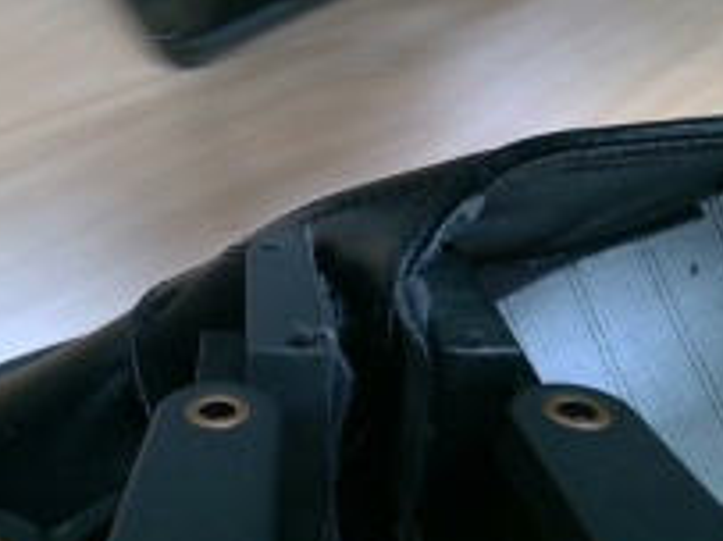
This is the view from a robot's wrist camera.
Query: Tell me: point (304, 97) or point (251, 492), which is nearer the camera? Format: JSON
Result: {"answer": "point (251, 492)"}
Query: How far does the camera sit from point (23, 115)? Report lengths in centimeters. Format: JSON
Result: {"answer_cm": 25.0}
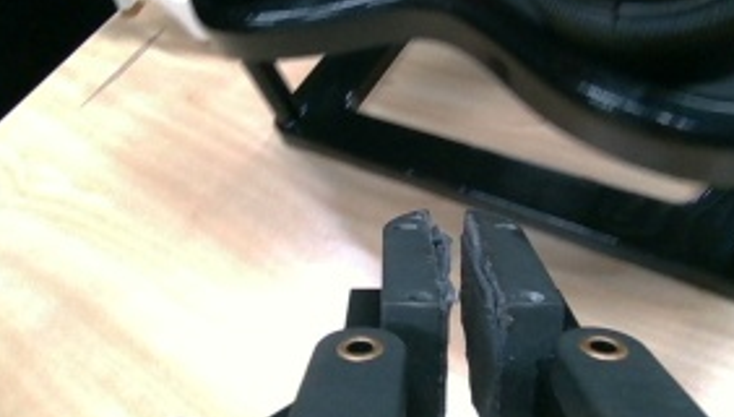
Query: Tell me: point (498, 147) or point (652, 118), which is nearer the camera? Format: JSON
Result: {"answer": "point (652, 118)"}
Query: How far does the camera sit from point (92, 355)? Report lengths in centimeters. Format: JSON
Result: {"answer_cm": 30.4}
